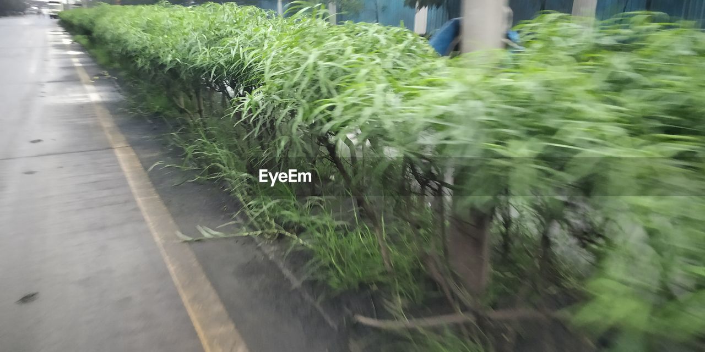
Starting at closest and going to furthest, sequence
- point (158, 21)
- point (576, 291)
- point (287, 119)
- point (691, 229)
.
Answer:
1. point (691, 229)
2. point (576, 291)
3. point (287, 119)
4. point (158, 21)

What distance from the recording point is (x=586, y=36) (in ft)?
6.61

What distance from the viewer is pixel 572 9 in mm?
4062

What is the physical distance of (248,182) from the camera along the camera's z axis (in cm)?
417

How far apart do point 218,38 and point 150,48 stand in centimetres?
123

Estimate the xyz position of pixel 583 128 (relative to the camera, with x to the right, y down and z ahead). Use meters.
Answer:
(0.59, -0.12, 1.28)

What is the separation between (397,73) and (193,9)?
520 cm

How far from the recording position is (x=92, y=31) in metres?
12.2

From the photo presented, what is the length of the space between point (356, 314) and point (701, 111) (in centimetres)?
188

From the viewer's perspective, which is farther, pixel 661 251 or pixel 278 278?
pixel 278 278

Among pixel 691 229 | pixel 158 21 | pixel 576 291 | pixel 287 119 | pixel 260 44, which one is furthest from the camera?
pixel 158 21

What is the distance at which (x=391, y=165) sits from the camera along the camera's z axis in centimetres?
212

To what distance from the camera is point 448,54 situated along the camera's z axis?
9.20 feet

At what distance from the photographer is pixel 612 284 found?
3.79 ft

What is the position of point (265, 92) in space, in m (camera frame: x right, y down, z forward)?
(-0.47, -0.46, 2.75)

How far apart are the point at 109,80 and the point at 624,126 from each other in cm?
1146

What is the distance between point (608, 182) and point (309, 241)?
2415mm

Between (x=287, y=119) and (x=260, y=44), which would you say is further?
(x=260, y=44)

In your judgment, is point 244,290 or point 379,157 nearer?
point 379,157

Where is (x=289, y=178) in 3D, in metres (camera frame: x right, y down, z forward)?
(-0.46, 0.02, 3.75)

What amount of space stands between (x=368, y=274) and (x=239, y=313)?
2.48 feet

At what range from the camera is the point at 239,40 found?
150 inches

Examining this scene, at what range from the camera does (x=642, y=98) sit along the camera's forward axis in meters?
1.50
